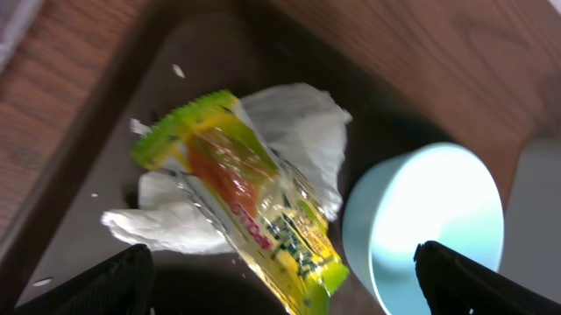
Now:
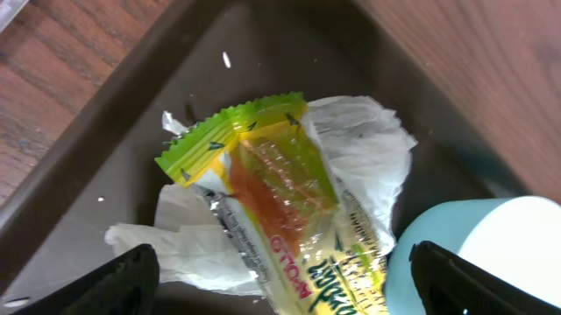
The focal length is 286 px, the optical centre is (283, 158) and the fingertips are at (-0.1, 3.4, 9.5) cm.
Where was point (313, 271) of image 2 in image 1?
[271, 227]
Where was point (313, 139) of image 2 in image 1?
[247, 123]
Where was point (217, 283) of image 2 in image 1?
[196, 246]
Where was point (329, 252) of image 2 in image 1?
[280, 209]
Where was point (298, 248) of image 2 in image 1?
[255, 210]
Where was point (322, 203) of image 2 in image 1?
[267, 172]
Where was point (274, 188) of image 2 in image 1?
[226, 165]
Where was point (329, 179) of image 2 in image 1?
[267, 153]
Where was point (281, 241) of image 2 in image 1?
[240, 206]
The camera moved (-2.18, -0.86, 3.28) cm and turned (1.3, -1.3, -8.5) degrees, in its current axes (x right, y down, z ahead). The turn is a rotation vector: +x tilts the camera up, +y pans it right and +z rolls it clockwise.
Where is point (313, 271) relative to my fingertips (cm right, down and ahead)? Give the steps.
Match in image 1: (271, 227)
Lens distortion: small
Corrected for the turn = (271, 227) rotated by (-1.3, 1.3, 8.5) degrees = (267, 232)
Shift in x = 267 - 313 = -46 px
Pixels from centre = 267 - 283 = -16 px
Depth = (focal length * move right - pixels from centre * move ahead) / shift = (286 * (-2.18) - (-16) * 3.28) / (-46) = (-623.48 - (-52.48)) / (-46) = -571 / (-46) = 12.4 cm
Right of the camera = (x - centre x) * depth / focal length = (313 - 283) * 12.4 / 286 = 1.3 cm
Down from the camera = (y - centre y) * depth / focal length = (271 - 158) * 12.4 / 286 = 4.9 cm
Offset = (right, down, depth) - fingertips = (1.3, 4.9, 12.4) - (-0.1, 3.4, 9.5) = (1.4, 1.5, 2.9) cm
Would closing now pinch that exact spot? no
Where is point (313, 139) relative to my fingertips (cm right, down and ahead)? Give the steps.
Match in image 1: (247, 123)
Lens distortion: small
Corrected for the turn = (247, 123) rotated by (-1.3, 1.3, 8.5) degrees = (259, 125)
Shift in x = 259 - 313 = -54 px
Pixels from centre = 259 - 283 = -24 px
Depth = (focal length * move right - pixels from centre * move ahead) / shift = (286 * (-2.18) - (-24) * 3.28) / (-54) = (-623.48 - (-78.72)) / (-54) = -544.76 / (-54) = 10.1 cm
Right of the camera = (x - centre x) * depth / focal length = (313 - 283) * 10.1 / 286 = 1.1 cm
Down from the camera = (y - centre y) * depth / focal length = (139 - 158) * 10.1 / 286 = -0.7 cm
Offset = (right, down, depth) - fingertips = (1.1, -0.7, 10.1) - (-0.1, 3.4, 9.5) = (1.2, -4.1, 0.6) cm
Would closing now pinch that exact spot? no
